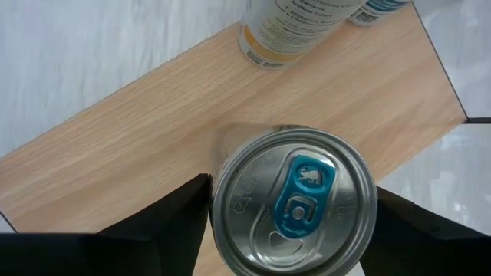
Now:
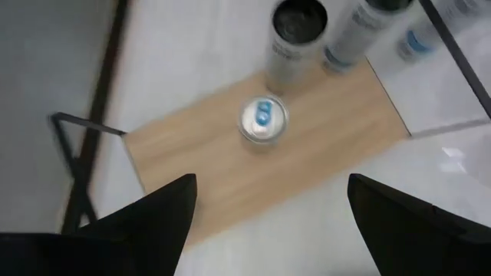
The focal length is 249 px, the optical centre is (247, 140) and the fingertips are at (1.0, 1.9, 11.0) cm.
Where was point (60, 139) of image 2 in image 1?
out of view
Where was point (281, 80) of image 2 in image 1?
[288, 47]
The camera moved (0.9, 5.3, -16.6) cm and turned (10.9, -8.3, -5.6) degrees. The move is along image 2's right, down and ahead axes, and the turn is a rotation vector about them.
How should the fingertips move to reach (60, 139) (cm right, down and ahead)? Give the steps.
In image 1: out of view, so can't triangulate
Depth ≈ 25.5 cm
Right of the camera ≈ -19.4 cm
Down from the camera ≈ -0.2 cm
From the fingertips = (right, down, depth) − fingertips = (-19.4, -0.2, 25.5) − (1.0, 1.9, 11.0) = (-20.4, -2.1, 14.5) cm
Would the fingertips close on that exact spot? no
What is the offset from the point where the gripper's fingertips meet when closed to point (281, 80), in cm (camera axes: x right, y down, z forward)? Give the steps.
In image 1: (288, 47)
Lens distortion: small
With the camera's turn undone = (288, 47) rotated by (-10.9, 8.3, 5.6) degrees = (330, 102)
Disparity in x = 330 − 281 = 49 px
Pixels from centre = 330 − 247 = 83 px
Depth = (focal length × move right − pixels from centre × move ahead) ÷ disparity = (249 × 0.9 − 83 × (-16.6)) ÷ 49 = (224.1 − (-1377.8)) ÷ 49 = 1601.9 ÷ 49 = 32.7 cm
Right of the camera = (x − centre x) × depth ÷ focal length = (281 − 247) × 32.7 ÷ 249 = 4.5 cm
Down from the camera = (y − centre y) × depth ÷ focal length = (80 − 140) × 32.7 ÷ 249 = -7.9 cm
From the fingertips = (right, down, depth) − fingertips = (4.5, -7.9, 32.7) − (1.0, 1.9, 11.0) = (3.5, -9.8, 21.7) cm
Would the fingertips close on that exact spot? no
